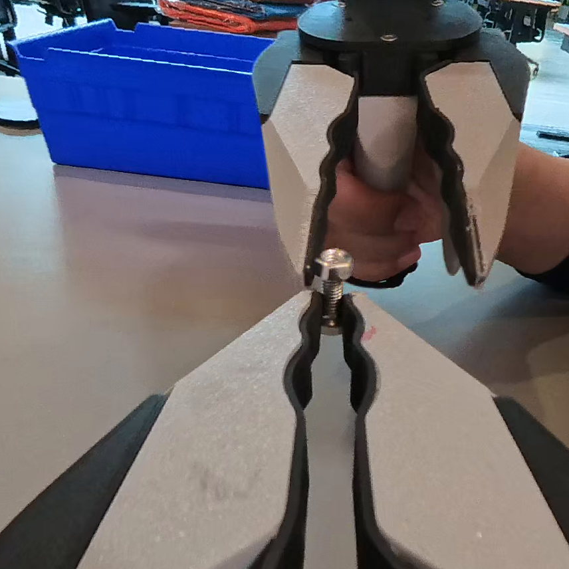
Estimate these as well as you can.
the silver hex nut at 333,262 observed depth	0.140 meters.
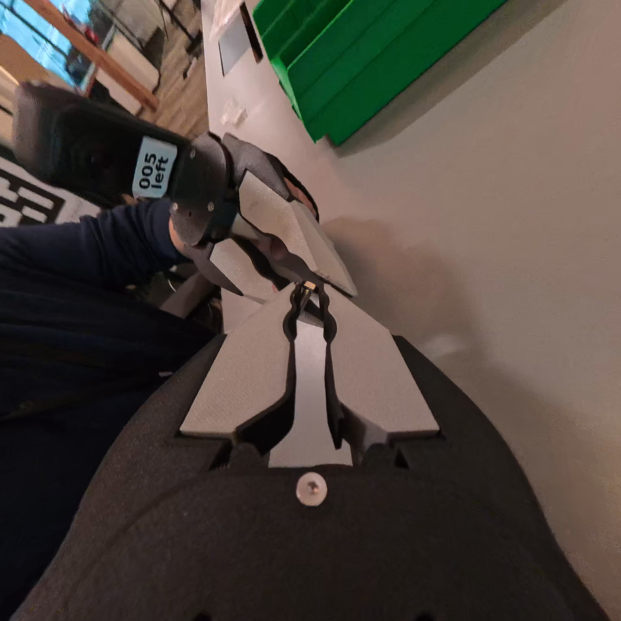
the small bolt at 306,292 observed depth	0.139 meters.
